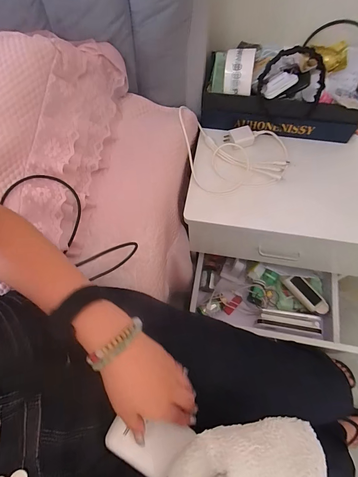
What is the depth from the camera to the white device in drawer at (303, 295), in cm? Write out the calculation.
Edges: (289, 276), (326, 314)
Physical size across the view: about 15.4 cm
Apparent size = sqrt((326 - 289)^2 + (314 - 276)^2) = 53 px
Focal length: about 270 px
Distance from the camera = focal length * physical size / apparent size = 270 * 15.4 / 53 = 78.5 cm
